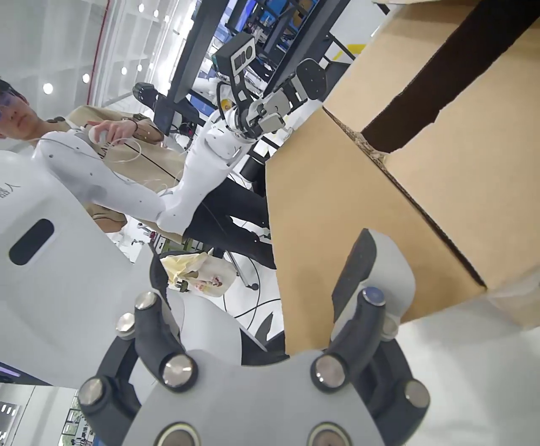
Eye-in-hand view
(1) Estimate depth: point (177, 198). Answer in a sentence.
Solution: The depth is 570 mm.
(2) Point (114, 402) vs point (215, 285): is the first one farther from the camera?
Solution: no
(3) Please compare point (196, 195) and point (132, 324) and say which is nearer to the camera. Tell me briefly.
Solution: Point (132, 324), by the look of it.
